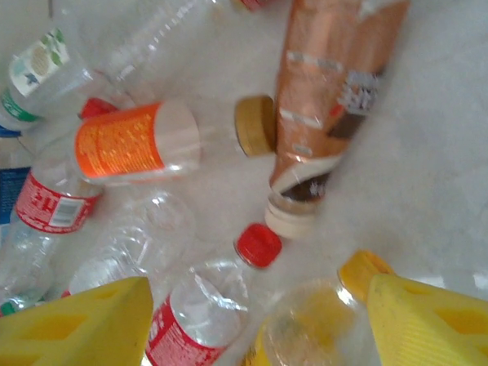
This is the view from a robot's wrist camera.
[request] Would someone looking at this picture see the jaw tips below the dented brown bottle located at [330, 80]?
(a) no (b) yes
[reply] (b) yes
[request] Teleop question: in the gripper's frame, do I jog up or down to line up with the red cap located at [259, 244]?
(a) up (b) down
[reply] (b) down
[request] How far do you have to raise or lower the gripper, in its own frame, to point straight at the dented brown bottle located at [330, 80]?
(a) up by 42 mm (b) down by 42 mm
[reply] (a) up by 42 mm
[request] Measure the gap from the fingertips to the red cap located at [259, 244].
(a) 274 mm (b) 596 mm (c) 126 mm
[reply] (c) 126 mm
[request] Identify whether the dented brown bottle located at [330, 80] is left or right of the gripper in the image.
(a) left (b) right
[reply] (b) right
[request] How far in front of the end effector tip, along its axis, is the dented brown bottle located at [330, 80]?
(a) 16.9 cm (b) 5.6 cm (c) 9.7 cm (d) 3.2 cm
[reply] (c) 9.7 cm
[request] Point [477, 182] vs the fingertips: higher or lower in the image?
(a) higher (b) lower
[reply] (a) higher
